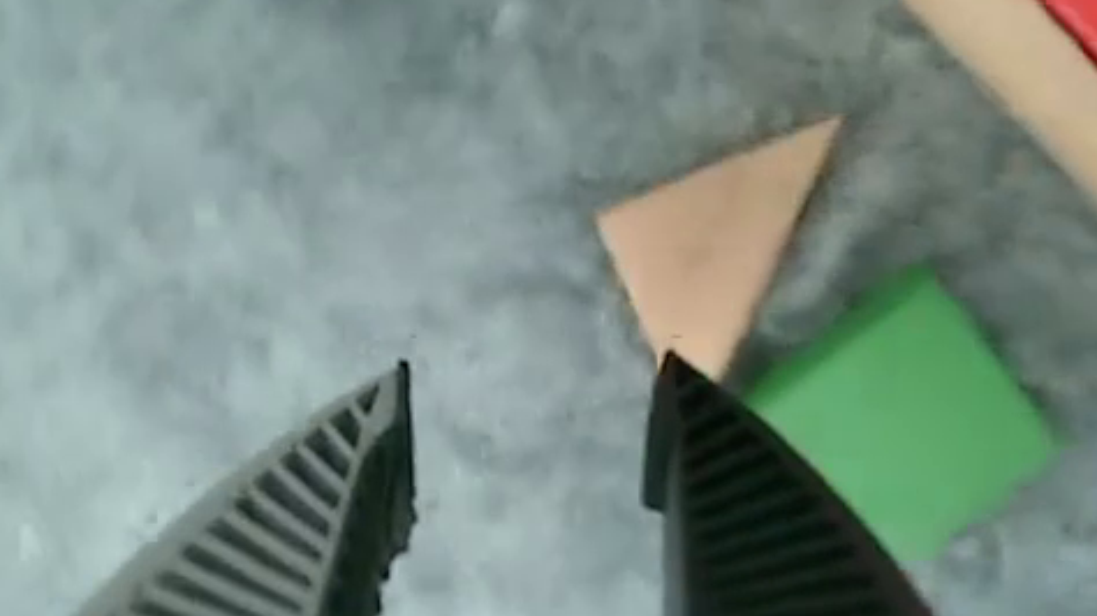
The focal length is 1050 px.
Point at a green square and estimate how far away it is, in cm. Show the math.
Pixel: (903, 415)
Opposite edges: (832, 328), (977, 520)
Size in pixels = sqrt((977 - 832)^2 + (520 - 328)^2) = 241 px
Actual size ≈ 3.7 cm
Distance from the camera = focal length * actual size / size in pixels = 1050 * 3.7 / 241 = 16.1 cm
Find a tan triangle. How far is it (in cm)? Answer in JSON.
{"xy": [713, 248], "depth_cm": 15.4}
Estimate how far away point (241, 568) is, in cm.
9.2
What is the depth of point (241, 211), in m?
0.161
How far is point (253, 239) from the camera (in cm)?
16.2
